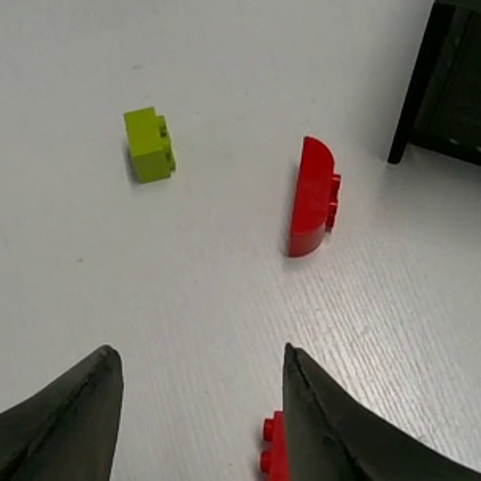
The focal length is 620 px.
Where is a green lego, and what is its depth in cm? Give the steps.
Position in the image: (151, 150)
Edge pixels: (143, 110), (157, 180)
Apparent size = √((157 - 143)² + (180 - 110)²) = 71 px
Physical size ≈ 4.2 cm
Distance = focal length · physical size / apparent size = 620 · 4.2 / 71 = 36.7 cm
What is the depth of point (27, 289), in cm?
37.2
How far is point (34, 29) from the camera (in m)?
0.44
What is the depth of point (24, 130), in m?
0.41
